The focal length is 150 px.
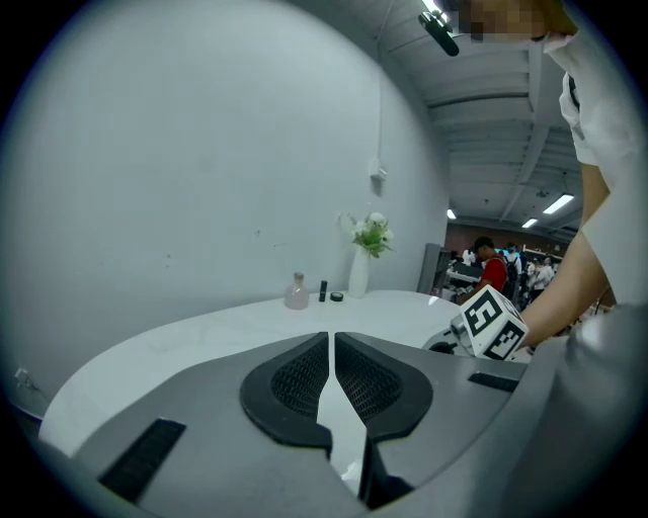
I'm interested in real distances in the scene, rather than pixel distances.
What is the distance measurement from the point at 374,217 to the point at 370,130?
20.41 inches

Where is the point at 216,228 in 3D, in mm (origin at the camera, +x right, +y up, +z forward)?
(-298, 80, 354)

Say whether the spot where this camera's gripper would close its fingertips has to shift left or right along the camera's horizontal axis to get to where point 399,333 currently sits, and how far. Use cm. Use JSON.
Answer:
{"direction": "right", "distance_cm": 19.1}

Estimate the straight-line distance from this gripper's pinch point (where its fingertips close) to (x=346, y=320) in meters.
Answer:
0.349

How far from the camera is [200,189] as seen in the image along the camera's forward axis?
308 mm

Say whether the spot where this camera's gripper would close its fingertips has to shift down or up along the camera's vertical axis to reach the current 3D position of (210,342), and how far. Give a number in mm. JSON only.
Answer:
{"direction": "down", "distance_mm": 121}

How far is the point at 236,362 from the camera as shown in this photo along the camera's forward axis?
6.4 cm

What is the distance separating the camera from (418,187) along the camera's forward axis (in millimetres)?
1064

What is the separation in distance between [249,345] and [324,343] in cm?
26.8

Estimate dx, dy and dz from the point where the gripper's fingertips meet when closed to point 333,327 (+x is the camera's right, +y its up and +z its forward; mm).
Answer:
(8, -130, 275)

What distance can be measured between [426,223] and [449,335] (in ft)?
4.604

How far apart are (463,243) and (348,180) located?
5153mm

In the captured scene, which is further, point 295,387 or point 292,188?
point 292,188

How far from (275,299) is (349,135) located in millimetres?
730

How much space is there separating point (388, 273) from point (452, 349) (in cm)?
81.4

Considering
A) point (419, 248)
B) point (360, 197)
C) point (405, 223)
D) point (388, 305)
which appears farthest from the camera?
point (419, 248)

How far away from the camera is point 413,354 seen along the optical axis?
70 mm

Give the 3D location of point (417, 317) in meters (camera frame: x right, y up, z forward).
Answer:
(0.316, -0.208, 0.474)

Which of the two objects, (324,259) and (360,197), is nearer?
(324,259)

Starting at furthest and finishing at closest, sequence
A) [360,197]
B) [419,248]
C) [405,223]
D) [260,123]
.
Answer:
[419,248], [405,223], [360,197], [260,123]

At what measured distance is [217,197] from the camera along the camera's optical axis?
13.32 inches

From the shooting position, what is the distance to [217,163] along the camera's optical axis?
12.39 inches

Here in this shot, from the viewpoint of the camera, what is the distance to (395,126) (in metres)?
0.749

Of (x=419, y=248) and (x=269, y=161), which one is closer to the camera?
(x=269, y=161)

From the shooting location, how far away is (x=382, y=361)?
6.6cm

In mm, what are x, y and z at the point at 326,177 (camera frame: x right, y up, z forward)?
(-4, 304, 537)

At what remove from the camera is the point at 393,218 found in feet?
2.894
